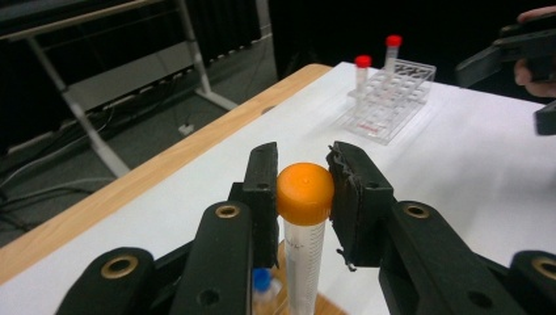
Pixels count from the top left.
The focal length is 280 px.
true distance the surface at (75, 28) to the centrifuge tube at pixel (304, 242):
197.7 centimetres.
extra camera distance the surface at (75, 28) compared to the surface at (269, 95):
88.3 centimetres.
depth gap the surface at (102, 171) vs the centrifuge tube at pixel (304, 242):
138.7 centimetres.
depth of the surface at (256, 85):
201.9 centimetres.
